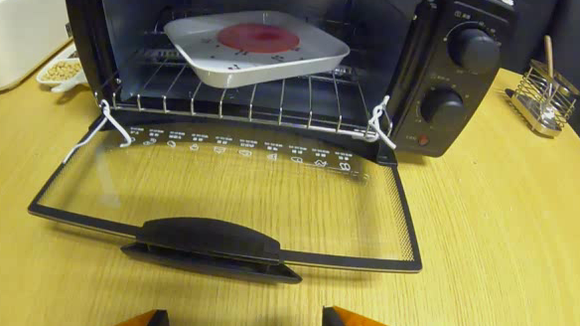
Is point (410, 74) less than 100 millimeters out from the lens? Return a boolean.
false
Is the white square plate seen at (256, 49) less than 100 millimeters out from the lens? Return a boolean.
false
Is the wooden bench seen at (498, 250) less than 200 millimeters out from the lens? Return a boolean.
false
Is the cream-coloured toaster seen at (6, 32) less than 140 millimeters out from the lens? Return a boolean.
false
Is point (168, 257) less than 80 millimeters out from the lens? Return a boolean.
false
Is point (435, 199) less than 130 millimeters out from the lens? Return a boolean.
false
